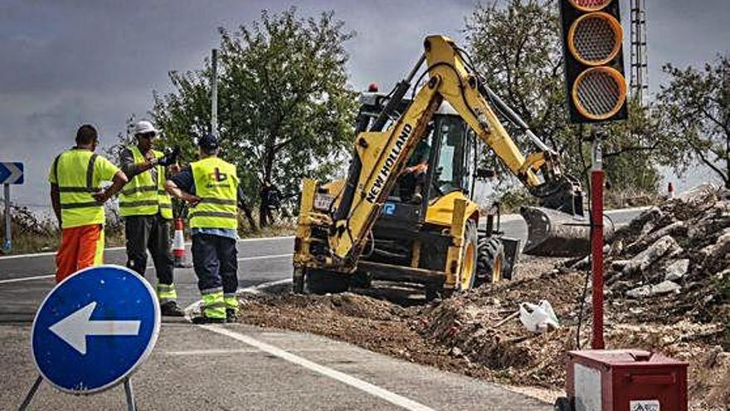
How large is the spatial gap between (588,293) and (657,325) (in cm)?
306

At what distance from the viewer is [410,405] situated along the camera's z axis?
777cm

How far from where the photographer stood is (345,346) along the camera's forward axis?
1080 centimetres

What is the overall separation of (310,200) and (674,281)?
5462 millimetres

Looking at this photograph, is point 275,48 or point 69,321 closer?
point 69,321

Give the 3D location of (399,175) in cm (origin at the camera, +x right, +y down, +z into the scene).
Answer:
(46, -40, 1533)

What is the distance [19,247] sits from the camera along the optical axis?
2638cm

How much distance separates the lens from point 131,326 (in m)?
5.78

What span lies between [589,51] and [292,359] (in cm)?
354

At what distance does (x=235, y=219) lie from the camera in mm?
12383

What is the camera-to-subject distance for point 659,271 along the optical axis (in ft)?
43.3

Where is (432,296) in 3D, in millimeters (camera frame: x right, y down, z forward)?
(913, 1232, 15586)

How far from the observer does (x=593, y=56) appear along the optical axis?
26.4ft

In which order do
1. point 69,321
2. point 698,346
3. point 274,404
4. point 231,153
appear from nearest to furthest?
point 69,321, point 274,404, point 698,346, point 231,153

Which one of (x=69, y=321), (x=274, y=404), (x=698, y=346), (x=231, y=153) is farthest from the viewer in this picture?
(x=231, y=153)

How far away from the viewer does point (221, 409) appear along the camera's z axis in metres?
7.52

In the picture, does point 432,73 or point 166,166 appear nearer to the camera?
point 166,166

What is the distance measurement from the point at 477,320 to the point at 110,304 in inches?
264

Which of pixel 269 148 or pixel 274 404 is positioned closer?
pixel 274 404

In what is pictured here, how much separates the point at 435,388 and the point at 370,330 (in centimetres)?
376

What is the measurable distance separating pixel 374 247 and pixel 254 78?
22.1 m

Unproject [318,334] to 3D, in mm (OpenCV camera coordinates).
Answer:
(-472, 1295, 11625)

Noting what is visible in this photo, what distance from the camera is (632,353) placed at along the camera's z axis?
20.3 ft
